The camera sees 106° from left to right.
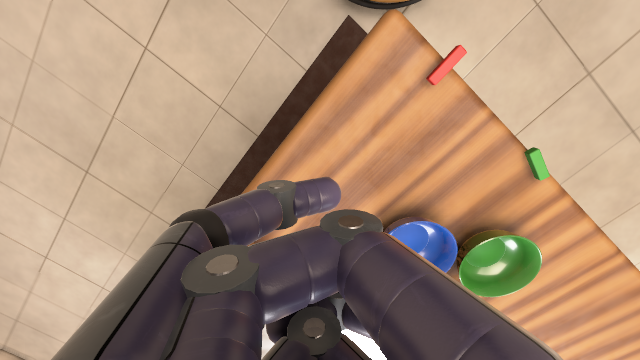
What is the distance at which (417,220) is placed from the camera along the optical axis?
351mm

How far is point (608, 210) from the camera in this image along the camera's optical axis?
1153 mm

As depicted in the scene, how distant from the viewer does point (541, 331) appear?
48.0 cm

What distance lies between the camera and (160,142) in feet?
3.67

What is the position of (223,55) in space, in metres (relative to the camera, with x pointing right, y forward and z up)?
(-0.387, 0.970, 0.499)

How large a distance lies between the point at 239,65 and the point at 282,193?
3.400 feet

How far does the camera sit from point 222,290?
0.178 ft

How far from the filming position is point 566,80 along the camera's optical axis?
0.95 m

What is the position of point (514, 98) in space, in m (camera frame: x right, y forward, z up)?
(0.792, 0.985, 0.332)

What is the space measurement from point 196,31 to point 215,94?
23.4cm

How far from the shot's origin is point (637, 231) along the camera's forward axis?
3.899 feet

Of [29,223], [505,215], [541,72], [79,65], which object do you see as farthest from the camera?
[29,223]

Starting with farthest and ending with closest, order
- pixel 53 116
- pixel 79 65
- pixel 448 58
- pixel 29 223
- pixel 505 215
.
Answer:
pixel 29 223 → pixel 53 116 → pixel 79 65 → pixel 505 215 → pixel 448 58

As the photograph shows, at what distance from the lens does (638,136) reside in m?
1.02

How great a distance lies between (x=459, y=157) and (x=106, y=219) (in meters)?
1.66

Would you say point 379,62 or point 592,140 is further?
point 592,140

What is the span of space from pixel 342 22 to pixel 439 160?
2.609 feet

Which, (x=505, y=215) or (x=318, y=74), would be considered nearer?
(x=505, y=215)

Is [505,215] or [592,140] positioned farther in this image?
[592,140]

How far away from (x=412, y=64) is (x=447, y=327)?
0.34m

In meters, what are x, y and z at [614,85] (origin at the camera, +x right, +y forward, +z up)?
(1.159, 0.953, 0.372)

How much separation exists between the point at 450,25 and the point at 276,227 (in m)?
1.11

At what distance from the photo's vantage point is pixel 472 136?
1.126 feet
